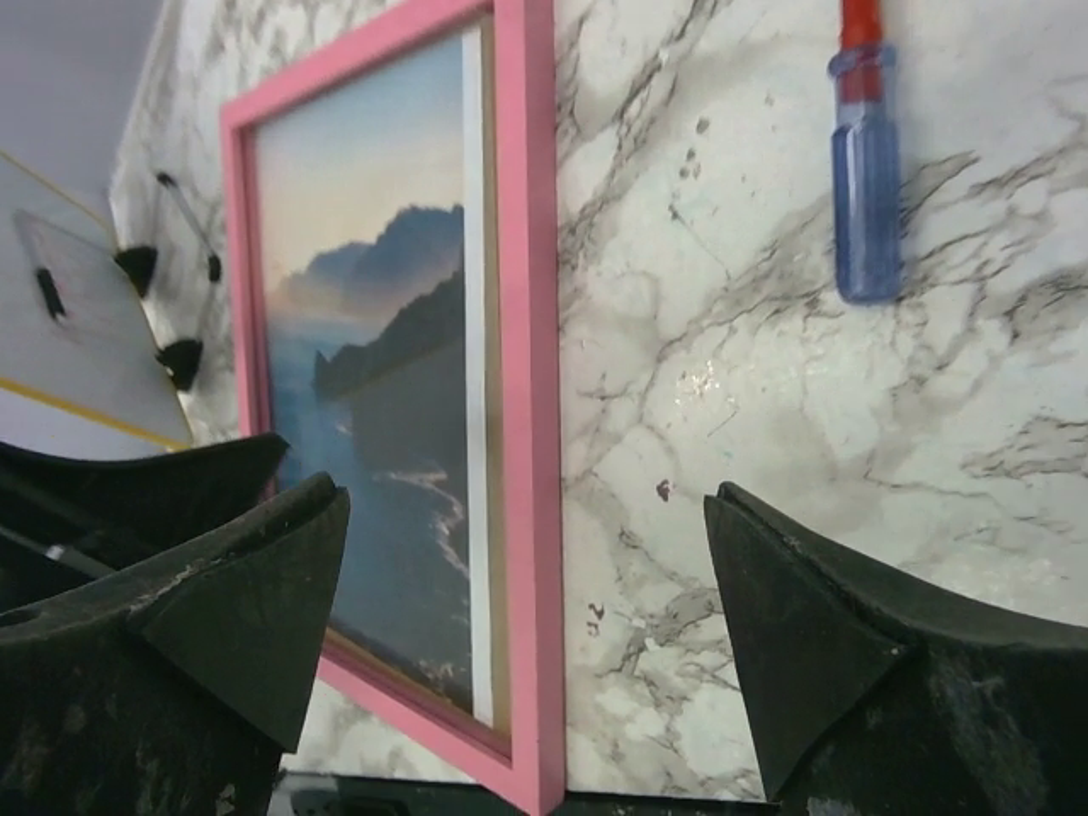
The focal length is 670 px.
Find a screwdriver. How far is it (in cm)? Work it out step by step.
Pixel: (862, 67)
Endpoints: (833, 153), (897, 150)
Span in the image = sqrt((897 - 833)^2 + (153 - 150)^2) = 64 px
Real span: about 1.9 cm
Distance from the camera = focal length * real span / span in the image = 670 * 1.9 / 64 = 19.9 cm
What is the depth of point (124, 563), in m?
0.259
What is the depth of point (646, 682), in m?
0.320
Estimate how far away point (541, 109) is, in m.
0.315
